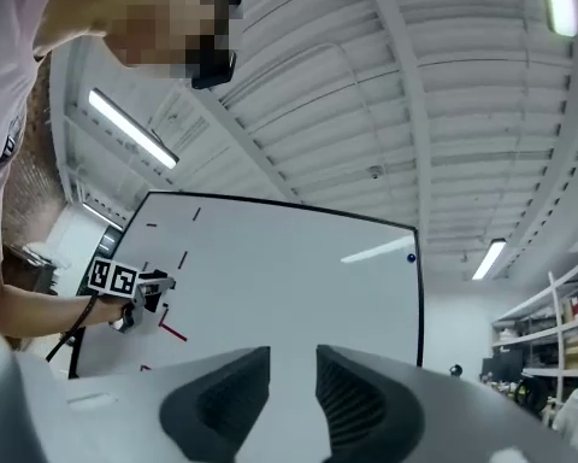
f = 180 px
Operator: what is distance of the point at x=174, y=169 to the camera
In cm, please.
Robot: The depth is 251.8 centimeters.
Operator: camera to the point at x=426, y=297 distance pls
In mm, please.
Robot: Estimated at 2970 millimeters.
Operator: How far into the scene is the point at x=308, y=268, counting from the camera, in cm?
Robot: The depth is 54.6 centimeters.
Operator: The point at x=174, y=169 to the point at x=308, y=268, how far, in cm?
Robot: It comes to 290.1 centimeters.
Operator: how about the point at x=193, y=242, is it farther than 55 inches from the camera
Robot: no
